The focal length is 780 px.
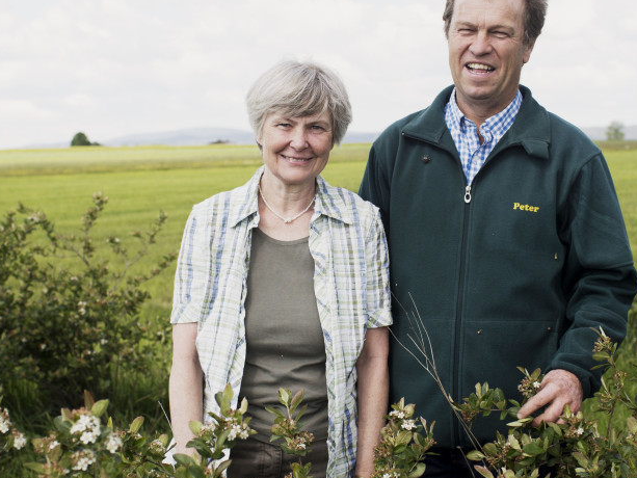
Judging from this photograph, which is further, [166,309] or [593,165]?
[166,309]

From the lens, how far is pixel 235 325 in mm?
2947

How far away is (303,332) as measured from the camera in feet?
9.85

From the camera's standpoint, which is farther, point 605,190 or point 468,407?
point 605,190

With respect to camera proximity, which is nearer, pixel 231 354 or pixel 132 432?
pixel 132 432

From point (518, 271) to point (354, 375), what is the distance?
2.54ft

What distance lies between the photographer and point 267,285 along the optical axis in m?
3.07

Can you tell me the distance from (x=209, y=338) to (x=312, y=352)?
39 centimetres

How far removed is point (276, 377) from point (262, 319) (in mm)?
228

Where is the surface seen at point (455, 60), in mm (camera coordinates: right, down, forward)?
(575, -745, 3191)

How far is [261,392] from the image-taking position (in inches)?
119

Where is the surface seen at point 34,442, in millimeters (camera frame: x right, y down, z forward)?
(-626, 450, 1810)

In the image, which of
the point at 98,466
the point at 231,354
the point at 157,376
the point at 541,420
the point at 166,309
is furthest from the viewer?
the point at 166,309

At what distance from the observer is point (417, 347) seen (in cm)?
321

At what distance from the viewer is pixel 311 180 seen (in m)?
3.09

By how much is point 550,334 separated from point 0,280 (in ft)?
15.0

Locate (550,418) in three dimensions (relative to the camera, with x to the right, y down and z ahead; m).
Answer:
(0.78, 0.60, 2.57)

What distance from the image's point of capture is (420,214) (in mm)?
3232

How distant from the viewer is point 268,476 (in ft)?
9.82

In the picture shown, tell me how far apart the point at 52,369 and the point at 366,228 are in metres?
3.93

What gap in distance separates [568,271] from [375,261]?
2.80ft

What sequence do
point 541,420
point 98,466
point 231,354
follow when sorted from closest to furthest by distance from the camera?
1. point 98,466
2. point 541,420
3. point 231,354

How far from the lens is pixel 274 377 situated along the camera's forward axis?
119 inches
